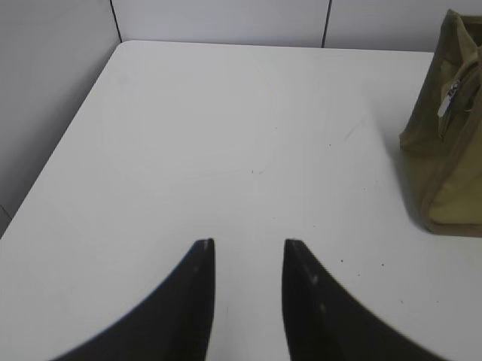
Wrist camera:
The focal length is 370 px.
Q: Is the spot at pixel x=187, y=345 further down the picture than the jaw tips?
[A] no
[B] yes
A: B
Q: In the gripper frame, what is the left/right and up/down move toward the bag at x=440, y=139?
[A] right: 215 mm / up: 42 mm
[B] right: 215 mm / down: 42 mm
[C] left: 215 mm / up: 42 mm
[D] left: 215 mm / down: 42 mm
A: B
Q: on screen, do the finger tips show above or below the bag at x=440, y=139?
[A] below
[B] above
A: A
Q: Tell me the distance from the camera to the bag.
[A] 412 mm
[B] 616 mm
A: A
